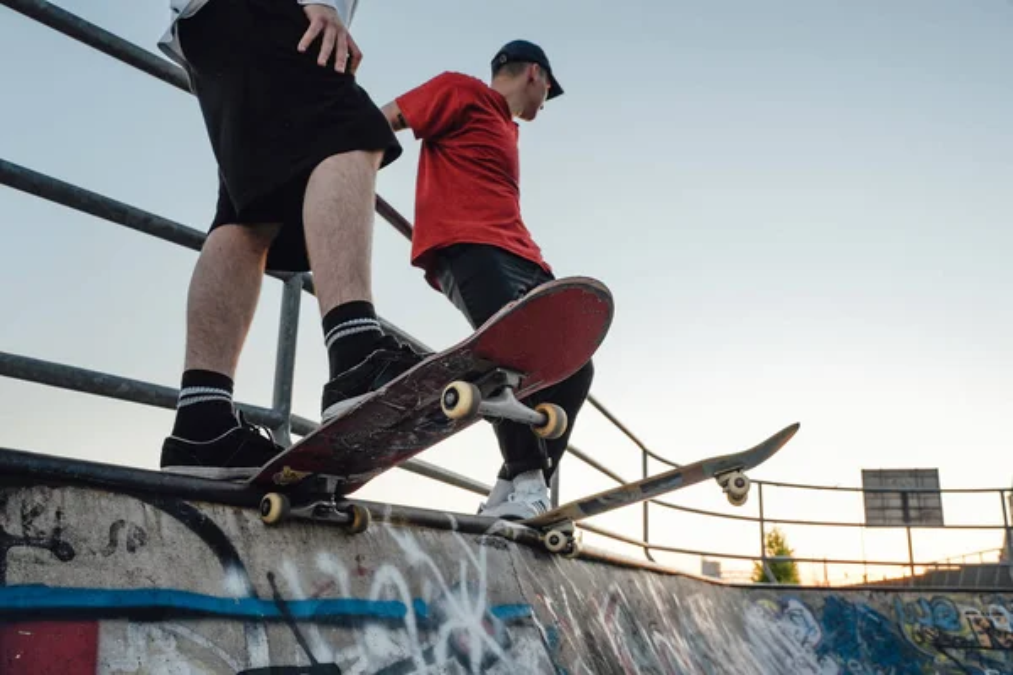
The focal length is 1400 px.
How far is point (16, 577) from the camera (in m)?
1.994
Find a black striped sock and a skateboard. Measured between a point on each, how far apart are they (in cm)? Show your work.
Black striped sock: at (350, 334), depth ≈ 249.3 cm
Skateboard: at (443, 402), depth ≈ 232.1 cm
Difference across the image ≈ 20.7 cm
Depth difference = 249.3 - 232.1 = 17.2 cm
Total distance = √(difference across the image² + depth difference²) = √(20.7² + 17.2²) = 26.9 cm
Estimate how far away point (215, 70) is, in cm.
266.7
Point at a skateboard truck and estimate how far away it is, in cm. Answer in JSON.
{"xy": [502, 404], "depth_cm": 240.7}
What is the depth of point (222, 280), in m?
2.732
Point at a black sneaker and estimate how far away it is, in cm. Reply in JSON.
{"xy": [222, 453], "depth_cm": 255.5}
